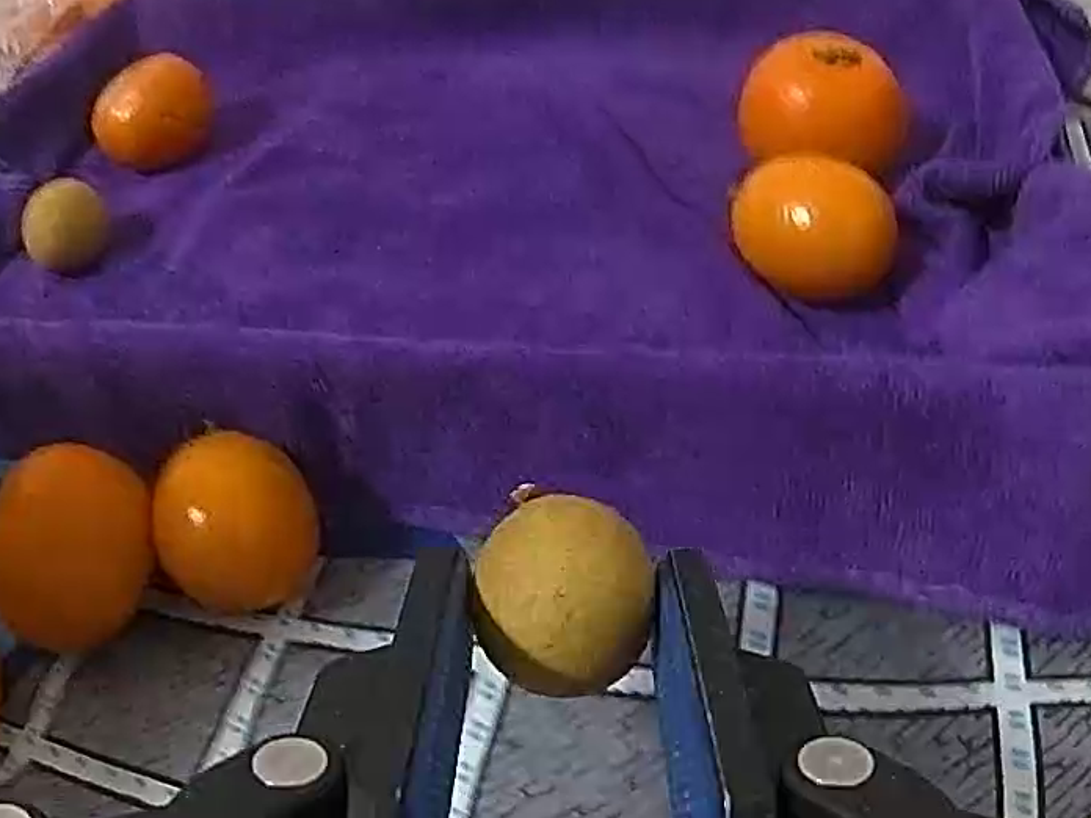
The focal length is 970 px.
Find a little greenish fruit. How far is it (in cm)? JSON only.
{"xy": [65, 221], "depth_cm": 25.1}
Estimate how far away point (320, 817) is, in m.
0.073
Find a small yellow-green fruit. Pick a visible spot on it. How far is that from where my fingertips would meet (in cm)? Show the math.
Where the fingertips would meet: at (564, 602), depth: about 12.9 cm
Small yellow-green fruit: at (561, 594), depth: about 10.9 cm
Forward = object depth - fingertip depth = 10.9 - 12.9 = -2.0 cm
Right of the fingertips: about 0.0 cm
Down from the fingertips: about -0.7 cm
Straight-line distance = sqrt(forward^2 + right^2 + down^2) = sqrt((-2.0)^2 + 0.0^2 + (-0.7)^2) = 2.1 cm
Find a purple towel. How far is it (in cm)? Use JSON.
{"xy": [480, 273], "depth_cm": 23.4}
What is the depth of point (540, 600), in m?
0.109
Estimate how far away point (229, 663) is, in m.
0.163
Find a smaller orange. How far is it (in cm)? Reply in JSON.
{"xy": [151, 112], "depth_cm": 28.6}
